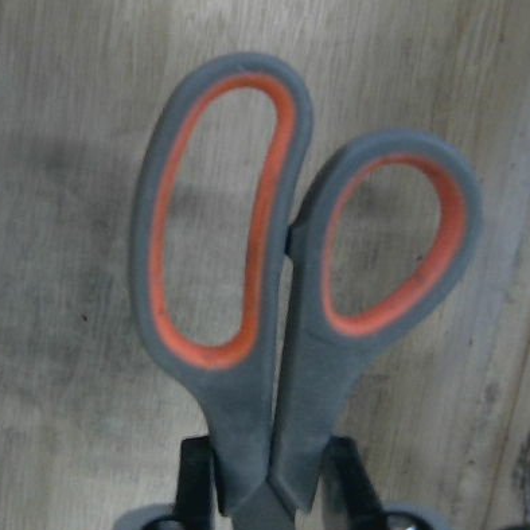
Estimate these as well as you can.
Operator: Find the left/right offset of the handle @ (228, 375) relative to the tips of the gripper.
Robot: 10 mm left
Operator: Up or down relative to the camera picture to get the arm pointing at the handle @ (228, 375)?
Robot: Up
